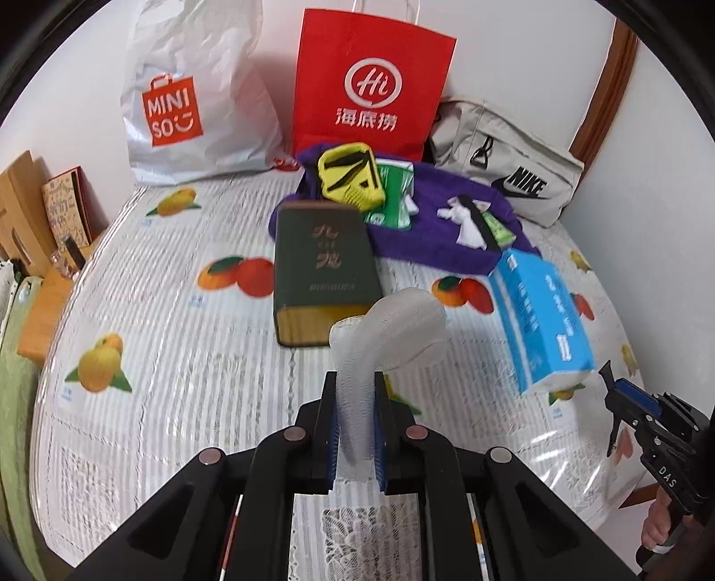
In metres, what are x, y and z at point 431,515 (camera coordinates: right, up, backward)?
(0.017, -0.045, -0.046)

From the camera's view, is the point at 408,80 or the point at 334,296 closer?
the point at 334,296

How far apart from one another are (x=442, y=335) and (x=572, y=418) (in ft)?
0.803

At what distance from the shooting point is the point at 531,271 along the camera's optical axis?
10.16 inches

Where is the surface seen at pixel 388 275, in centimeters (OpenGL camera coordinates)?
(3.8, 3.8, -29.2)

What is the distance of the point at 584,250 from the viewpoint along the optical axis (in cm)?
55.3

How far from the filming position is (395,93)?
12.55 inches

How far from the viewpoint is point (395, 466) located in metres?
0.066

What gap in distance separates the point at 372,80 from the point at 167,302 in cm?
39.9

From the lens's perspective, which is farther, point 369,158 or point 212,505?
point 369,158

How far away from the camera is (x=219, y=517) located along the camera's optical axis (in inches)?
1.92

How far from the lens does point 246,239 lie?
0.943ft

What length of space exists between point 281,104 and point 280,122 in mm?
33

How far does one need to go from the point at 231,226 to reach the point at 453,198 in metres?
0.344

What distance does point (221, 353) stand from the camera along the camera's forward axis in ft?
0.690

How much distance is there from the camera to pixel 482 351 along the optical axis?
258mm

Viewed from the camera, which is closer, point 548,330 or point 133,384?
point 133,384

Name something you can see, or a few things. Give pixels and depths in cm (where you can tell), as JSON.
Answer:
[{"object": "box", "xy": [322, 273], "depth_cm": 19.5}, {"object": "fruit-print tablecloth", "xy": [148, 393], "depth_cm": 17.4}, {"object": "white mesh foam sleeve", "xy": [393, 326]}, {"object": "white Miniso bag", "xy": [188, 94]}]
